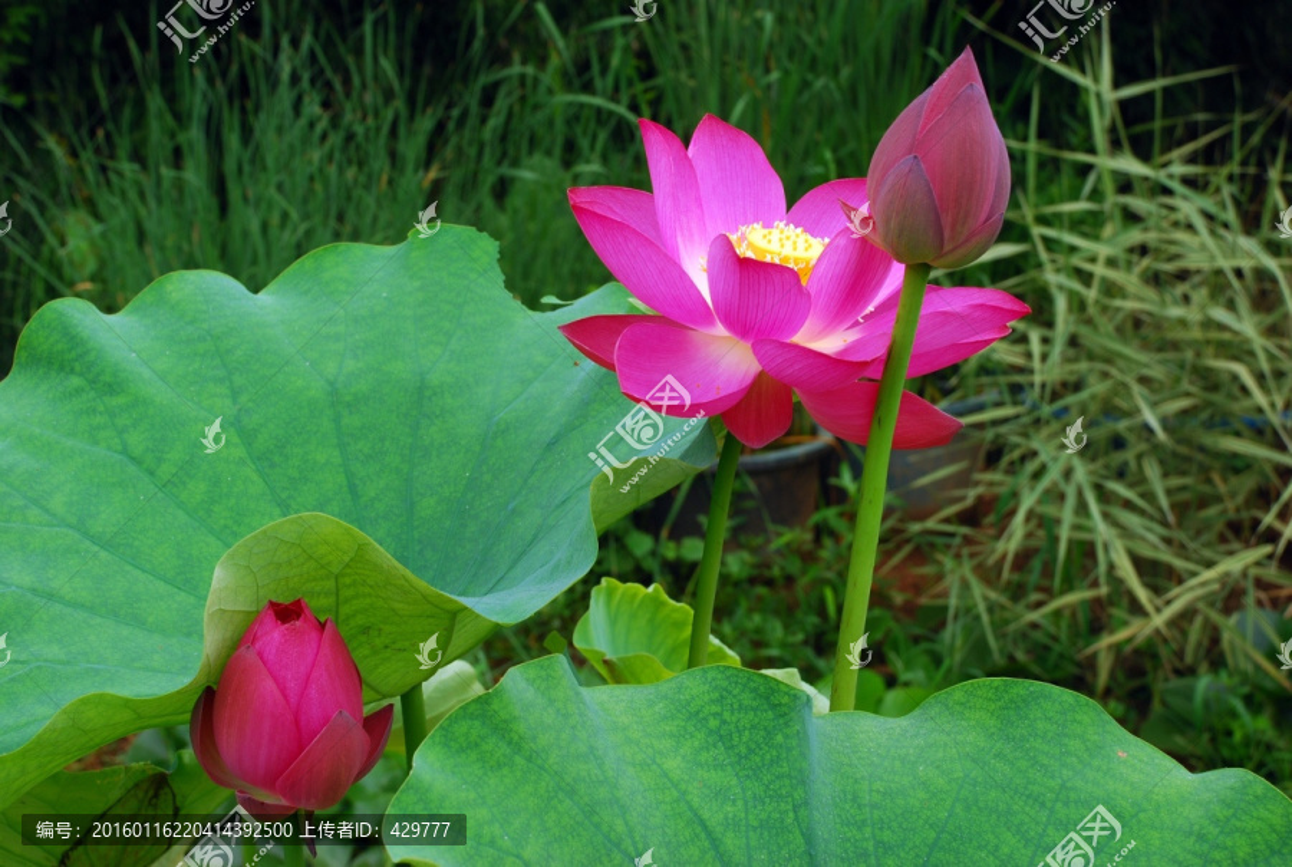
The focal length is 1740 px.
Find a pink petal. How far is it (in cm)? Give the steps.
Pixel: (952, 327)
Edge pixels: (863, 373), (1021, 302)
Span in pixels = sqrt((1021 - 863)^2 + (373 - 302)^2) = 173 px
Real span ≈ 7.8 cm
Distance = focal length * real span / span in pixels = 1740 * 7.8 / 173 = 78.5 cm
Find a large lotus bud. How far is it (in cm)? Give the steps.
Pixel: (942, 175)
Edge pixels: (925, 261), (965, 49)
Span in pixels = sqrt((965 - 925)^2 + (261 - 49)^2) = 216 px
Real span ≈ 8.9 cm
Distance = focal length * real span / span in pixels = 1740 * 8.9 / 216 = 71.7 cm
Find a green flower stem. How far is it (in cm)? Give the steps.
Pixel: (873, 488)
Edge pixels: (839, 708), (920, 264)
Span in pixels = sqrt((920 - 839)^2 + (708 - 264)^2) = 451 px
Real span ≈ 19.1 cm
Distance = focal length * real span / span in pixels = 1740 * 19.1 / 451 = 73.7 cm
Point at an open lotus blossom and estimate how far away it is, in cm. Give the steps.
Pixel: (764, 297)
Edge pixels: (570, 203), (958, 422)
Span in pixels = sqrt((958 - 570)^2 + (422 - 203)^2) = 446 px
Real span ≈ 21.2 cm
Distance = focal length * real span / span in pixels = 1740 * 21.2 / 446 = 82.7 cm
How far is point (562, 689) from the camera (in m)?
0.779
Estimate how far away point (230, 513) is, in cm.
98.9
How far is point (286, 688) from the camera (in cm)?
74.4
